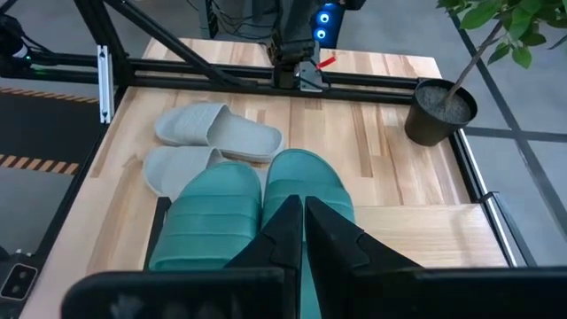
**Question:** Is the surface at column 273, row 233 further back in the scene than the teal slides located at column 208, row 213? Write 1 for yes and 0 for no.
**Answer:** 0

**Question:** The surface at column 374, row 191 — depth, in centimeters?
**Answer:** Roughly 54.7 centimeters.

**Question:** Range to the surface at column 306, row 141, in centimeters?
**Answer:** Roughly 60.1 centimeters.

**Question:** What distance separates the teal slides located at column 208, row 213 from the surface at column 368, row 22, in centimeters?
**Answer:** Roughly 258.3 centimeters.

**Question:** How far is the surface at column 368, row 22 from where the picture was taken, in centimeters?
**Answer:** Roughly 242.9 centimeters.

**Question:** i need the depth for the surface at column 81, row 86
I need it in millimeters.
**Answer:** Roughly 651 millimeters.

